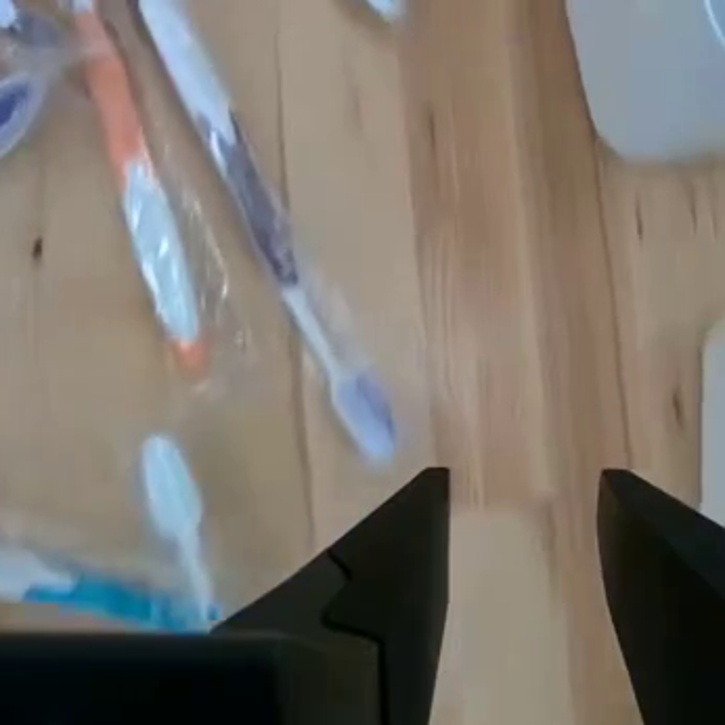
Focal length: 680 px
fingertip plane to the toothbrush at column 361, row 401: 120 millimetres
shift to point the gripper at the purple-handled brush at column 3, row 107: 152 millimetres left and 61 millimetres up
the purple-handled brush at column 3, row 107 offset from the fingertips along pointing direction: 128 millimetres
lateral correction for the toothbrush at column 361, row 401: left
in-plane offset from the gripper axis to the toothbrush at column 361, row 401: 45 millimetres left and 33 millimetres down
